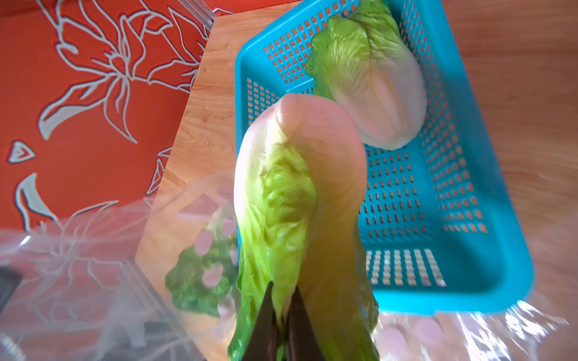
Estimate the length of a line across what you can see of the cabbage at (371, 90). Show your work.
Actual span ≈ 17.6 cm
Edge pixels: (333, 16), (401, 146)
Apparent span = √((401 − 333)² + (146 − 16)²) = 147 px
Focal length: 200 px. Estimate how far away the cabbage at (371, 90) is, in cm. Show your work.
Distance from the camera = focal length × actual span ÷ apparent span = 200 × 17.6 ÷ 147 = 23.9 cm
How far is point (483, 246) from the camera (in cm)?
16.2
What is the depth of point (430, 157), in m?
0.241
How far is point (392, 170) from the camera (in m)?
0.280
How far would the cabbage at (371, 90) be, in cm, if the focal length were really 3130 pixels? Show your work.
Distance from the camera = focal length × actual span ÷ apparent span = 3130 × 17.6 ÷ 147 = 374.7 cm
